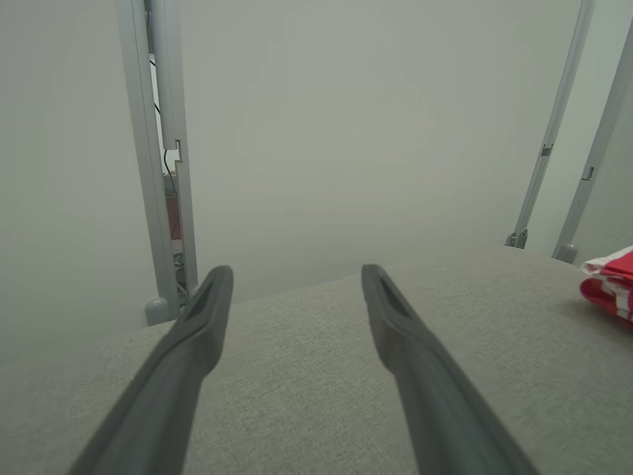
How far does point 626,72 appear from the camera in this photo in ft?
2.699

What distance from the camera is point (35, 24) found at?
36.2 cm

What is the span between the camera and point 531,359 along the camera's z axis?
0.262 meters

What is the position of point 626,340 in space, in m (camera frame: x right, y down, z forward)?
(0.289, 0.096, 0.296)

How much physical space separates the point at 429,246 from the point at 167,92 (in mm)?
709

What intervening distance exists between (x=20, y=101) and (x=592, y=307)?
2.336 ft

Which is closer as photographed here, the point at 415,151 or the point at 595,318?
the point at 595,318

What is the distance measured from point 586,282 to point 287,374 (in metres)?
0.324

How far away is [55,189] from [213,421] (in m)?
0.420

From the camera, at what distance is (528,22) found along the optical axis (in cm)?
77.3

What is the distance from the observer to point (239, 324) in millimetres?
302

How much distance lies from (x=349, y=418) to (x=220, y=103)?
0.480m

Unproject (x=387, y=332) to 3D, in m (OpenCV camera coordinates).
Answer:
(0.017, 0.023, 0.079)

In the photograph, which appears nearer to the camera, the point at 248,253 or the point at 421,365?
the point at 421,365

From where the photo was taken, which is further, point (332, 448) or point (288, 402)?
point (288, 402)

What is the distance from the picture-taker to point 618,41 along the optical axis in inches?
31.79

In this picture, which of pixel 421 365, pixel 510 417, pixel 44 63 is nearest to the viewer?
pixel 421 365

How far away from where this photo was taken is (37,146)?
1.313 feet

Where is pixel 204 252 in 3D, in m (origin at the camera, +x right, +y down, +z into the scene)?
(-0.205, 0.027, 0.581)

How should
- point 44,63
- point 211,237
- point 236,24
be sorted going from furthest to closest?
point 211,237 > point 236,24 > point 44,63

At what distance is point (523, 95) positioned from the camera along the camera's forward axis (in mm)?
856

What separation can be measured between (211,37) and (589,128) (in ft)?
3.240

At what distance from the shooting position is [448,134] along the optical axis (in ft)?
2.537
